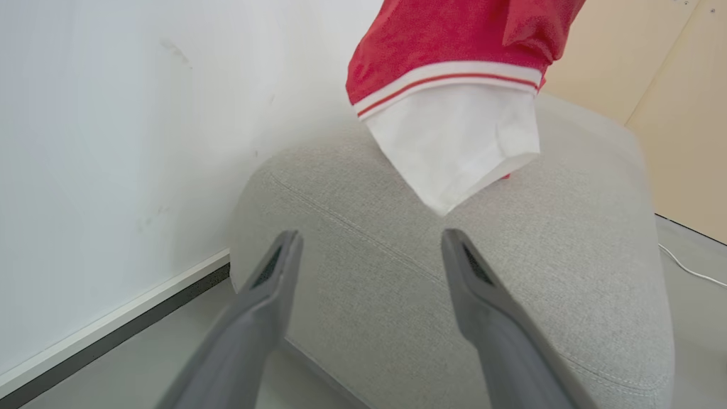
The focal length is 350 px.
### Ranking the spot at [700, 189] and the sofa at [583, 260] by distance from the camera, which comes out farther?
I'd go with the spot at [700, 189].

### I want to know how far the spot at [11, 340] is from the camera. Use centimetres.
Roughly 40.3 centimetres from the viewpoint.

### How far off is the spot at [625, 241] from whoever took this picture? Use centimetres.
Estimated at 43.8 centimetres.

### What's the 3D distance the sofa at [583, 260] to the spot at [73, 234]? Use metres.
Just about 0.610 metres.

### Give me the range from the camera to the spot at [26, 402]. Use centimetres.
I'd say 44.6 centimetres.

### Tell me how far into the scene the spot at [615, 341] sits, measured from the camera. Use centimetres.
Around 32.4 centimetres.

